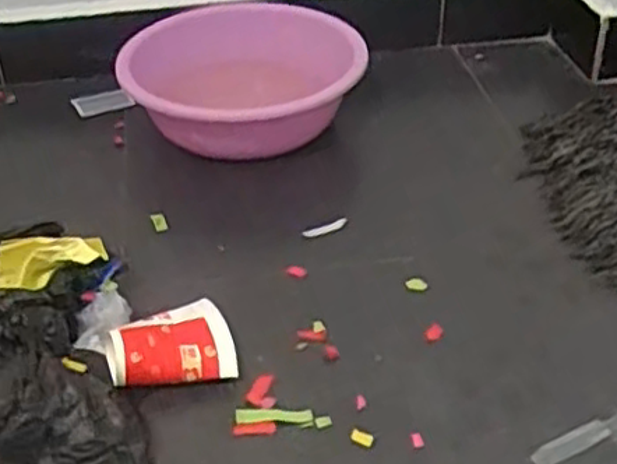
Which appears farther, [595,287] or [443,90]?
[443,90]

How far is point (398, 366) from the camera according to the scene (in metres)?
0.931

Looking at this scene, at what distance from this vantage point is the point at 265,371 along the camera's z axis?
36.37 inches

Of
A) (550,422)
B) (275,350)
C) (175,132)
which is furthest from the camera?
(175,132)

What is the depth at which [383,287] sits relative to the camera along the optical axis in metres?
1.023

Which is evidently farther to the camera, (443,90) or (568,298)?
(443,90)

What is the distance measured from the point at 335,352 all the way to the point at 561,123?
0.554 meters

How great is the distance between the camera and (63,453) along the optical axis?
79.1 cm

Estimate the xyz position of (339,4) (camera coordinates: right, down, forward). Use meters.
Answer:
(0.052, -0.378, 1.418)

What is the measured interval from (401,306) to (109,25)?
75.8 cm

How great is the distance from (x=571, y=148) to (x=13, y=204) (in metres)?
0.860

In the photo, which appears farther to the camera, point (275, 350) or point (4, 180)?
point (4, 180)

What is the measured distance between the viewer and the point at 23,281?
960 mm

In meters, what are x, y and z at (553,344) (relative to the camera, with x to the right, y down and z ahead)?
(0.263, 0.120, 0.941)

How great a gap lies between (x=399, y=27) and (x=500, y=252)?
1.926 feet

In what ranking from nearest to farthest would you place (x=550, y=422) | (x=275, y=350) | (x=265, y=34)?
(x=550, y=422) < (x=275, y=350) < (x=265, y=34)

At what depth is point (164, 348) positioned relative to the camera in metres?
0.900

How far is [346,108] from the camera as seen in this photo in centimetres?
145.6

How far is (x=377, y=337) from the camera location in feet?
3.136

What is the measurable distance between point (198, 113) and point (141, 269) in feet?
0.751

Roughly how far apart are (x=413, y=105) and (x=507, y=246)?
0.411 meters

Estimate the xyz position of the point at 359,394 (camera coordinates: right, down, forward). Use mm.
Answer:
(52, 167, 896)

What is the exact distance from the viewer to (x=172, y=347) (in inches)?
35.61
